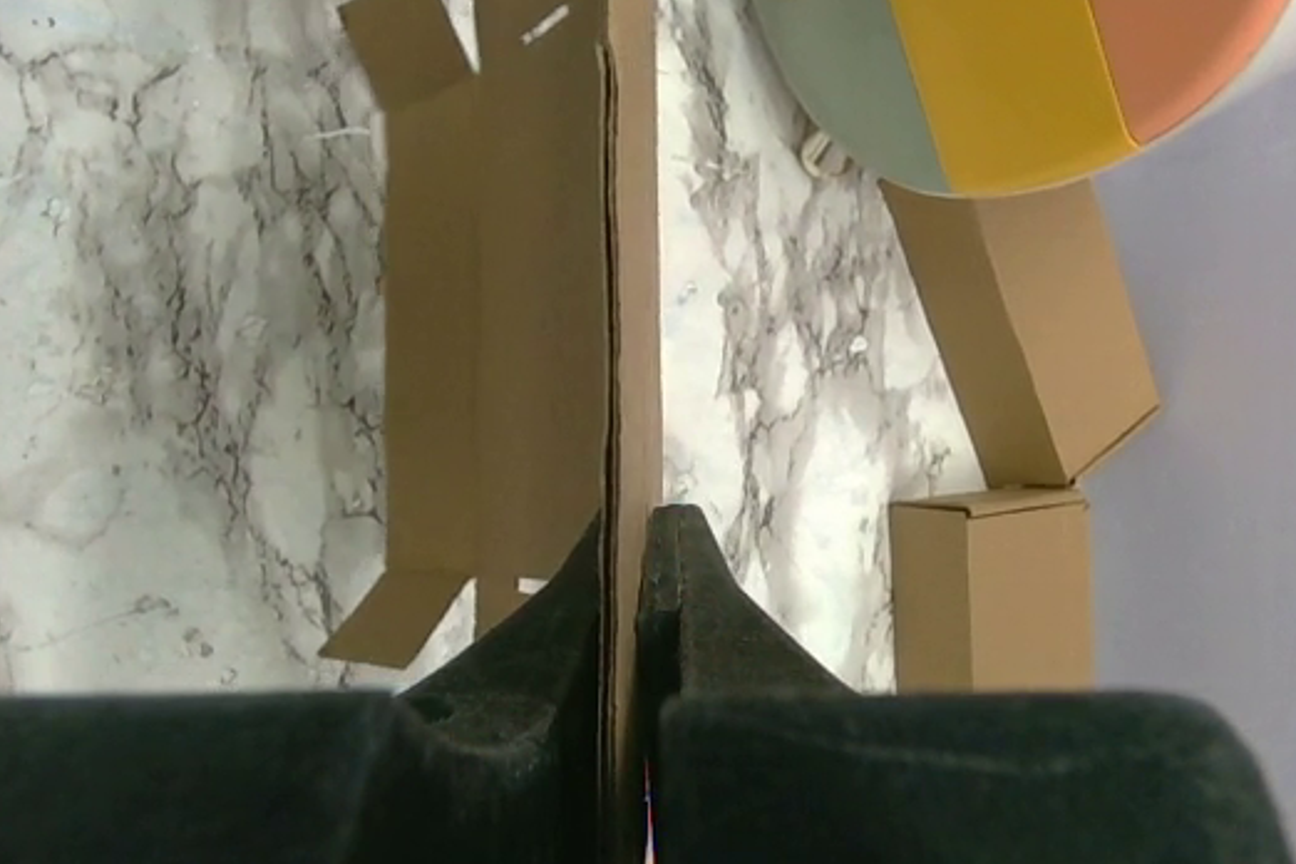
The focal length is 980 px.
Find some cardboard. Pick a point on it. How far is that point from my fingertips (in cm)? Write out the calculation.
Where the fingertips would meet: at (647, 519), depth ≈ 14.9 cm
Cardboard: at (989, 567), depth ≈ 46.9 cm
Forward = object depth − fingertip depth = 46.9 − 14.9 = 32.0 cm
Right of the fingertips ≈ 14.9 cm
Down from the fingertips ≈ 6.2 cm
Total distance = √(forward² + right² + down²) = √(32.0² + 14.9² + 6.2²) = 35.8 cm
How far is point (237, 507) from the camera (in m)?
0.339
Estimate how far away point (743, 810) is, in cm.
3.2
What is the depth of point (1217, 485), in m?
0.518
